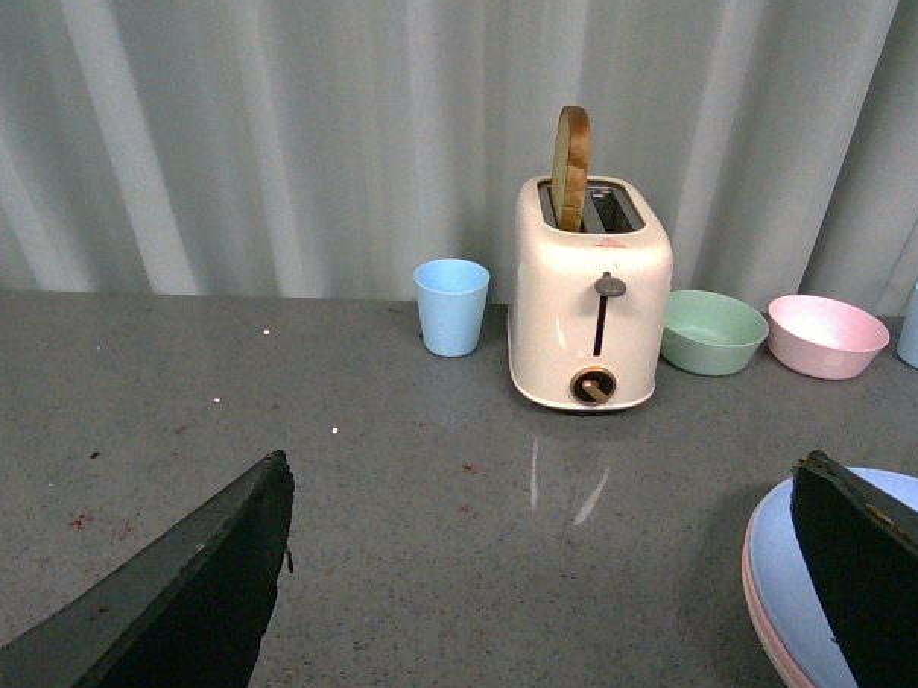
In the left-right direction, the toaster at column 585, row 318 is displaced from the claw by 7.4 cm right.
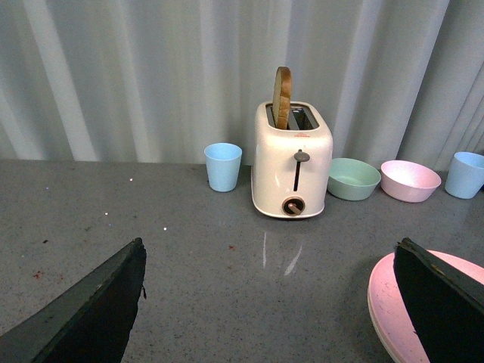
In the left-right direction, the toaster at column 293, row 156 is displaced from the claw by 7.3 cm right.
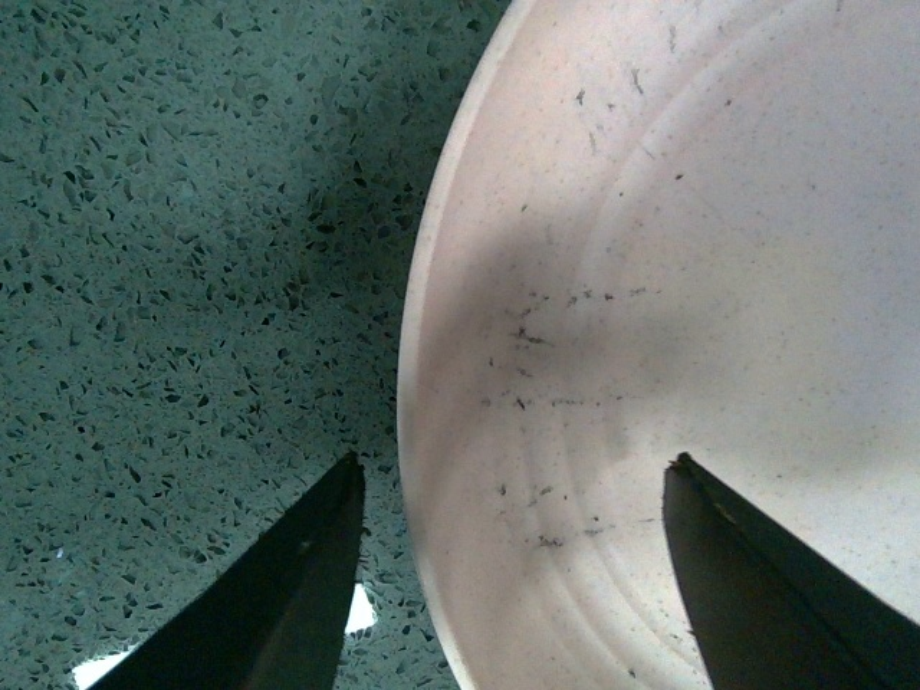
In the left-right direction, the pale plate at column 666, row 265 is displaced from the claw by 3.1 cm right.
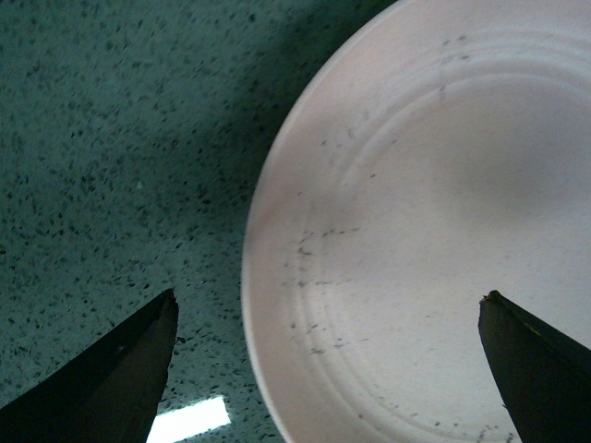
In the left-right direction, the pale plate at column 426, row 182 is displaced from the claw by 4.5 cm right.
